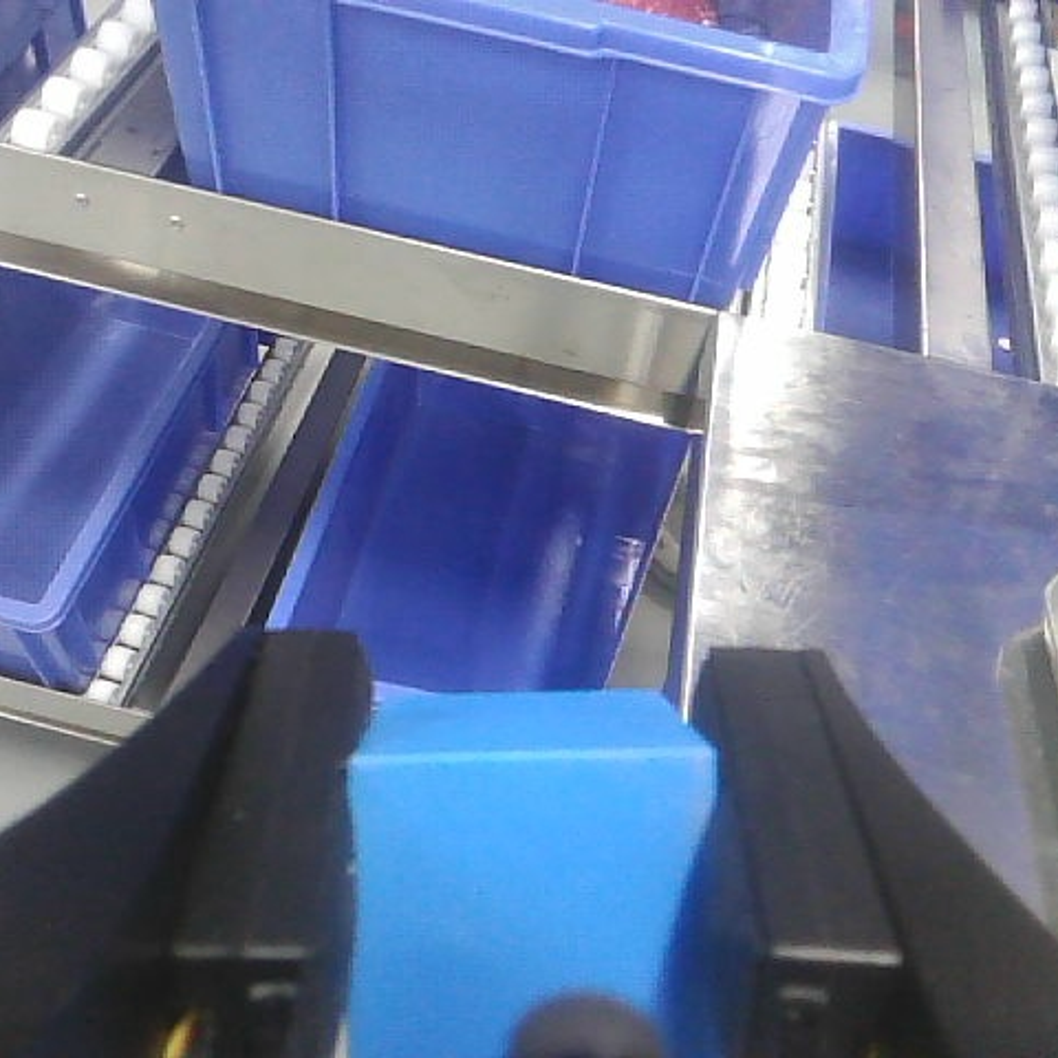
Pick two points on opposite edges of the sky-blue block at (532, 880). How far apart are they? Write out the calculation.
Physical size: about 2.8 cm
Endpoints: (532, 693), (532, 1006)
Apparent size = 1006 - 693 = 313 px
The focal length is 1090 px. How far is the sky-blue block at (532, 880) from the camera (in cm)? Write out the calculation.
Depth = focal length * physical size / apparent size = 1090 * 2.8 / 313 = 9.8 cm
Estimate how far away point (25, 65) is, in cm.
69.6
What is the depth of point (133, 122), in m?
0.637
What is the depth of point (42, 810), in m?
0.086
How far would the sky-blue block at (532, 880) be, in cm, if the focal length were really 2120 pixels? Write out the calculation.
Depth = focal length * physical size / apparent size = 2120 * 2.8 / 313 = 19.0 cm
